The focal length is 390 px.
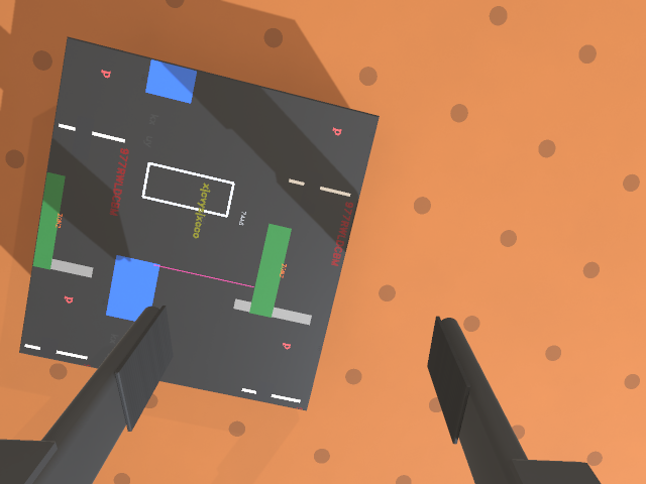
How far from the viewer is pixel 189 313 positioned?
0.580 ft

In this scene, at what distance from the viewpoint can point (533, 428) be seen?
9.43 inches

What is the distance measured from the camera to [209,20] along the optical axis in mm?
204

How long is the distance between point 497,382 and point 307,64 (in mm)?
214

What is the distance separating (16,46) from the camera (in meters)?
0.202

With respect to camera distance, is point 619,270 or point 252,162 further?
point 619,270

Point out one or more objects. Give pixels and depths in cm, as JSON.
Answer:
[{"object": "box", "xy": [194, 222], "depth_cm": 17.2}]

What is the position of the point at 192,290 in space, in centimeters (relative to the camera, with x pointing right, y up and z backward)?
(-5.9, -2.2, -17.6)

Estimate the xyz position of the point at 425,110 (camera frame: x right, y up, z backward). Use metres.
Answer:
(0.056, 0.072, -0.213)

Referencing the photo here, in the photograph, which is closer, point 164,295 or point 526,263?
point 164,295

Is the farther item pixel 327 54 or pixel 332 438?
pixel 332 438

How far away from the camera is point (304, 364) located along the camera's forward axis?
18.2cm

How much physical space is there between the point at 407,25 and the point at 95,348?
0.730 feet

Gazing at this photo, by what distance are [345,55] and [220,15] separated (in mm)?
68

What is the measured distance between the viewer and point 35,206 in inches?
8.36

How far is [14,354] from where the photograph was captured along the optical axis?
0.222m

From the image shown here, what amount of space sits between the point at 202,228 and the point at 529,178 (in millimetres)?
179

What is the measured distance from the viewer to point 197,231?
0.172 meters
